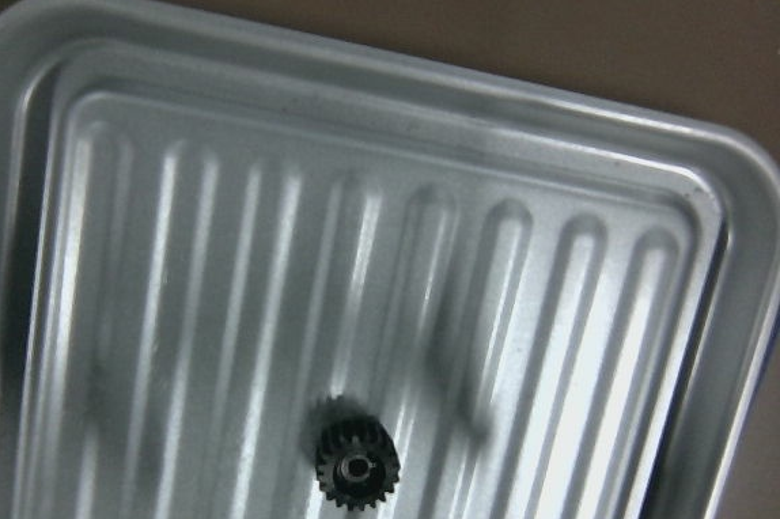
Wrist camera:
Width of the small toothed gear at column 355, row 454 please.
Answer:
I'd put it at 21 millimetres.
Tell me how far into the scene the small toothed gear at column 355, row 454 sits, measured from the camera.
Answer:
About 162 millimetres from the camera.
